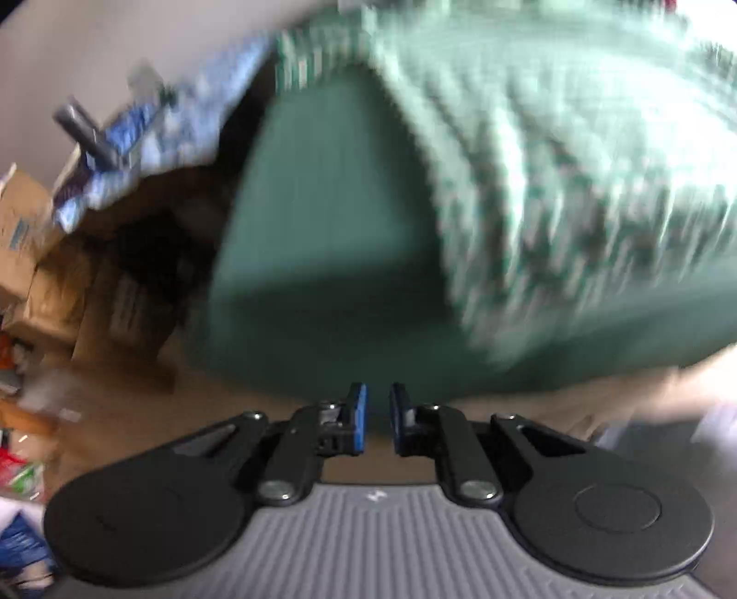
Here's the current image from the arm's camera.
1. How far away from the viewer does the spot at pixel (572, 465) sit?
~6.0 cm.
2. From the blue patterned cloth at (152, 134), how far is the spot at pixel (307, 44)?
~32.3 cm.
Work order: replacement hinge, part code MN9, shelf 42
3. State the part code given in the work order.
The part code is MN9.
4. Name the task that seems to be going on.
Possibly handling or arranging a cloth
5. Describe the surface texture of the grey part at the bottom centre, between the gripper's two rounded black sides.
It is covered in parallel raised ridges.
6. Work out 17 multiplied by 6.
102
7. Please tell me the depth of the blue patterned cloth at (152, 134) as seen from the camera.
~45.9 cm.
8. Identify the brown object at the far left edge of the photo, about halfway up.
It looks like a cardboard box.
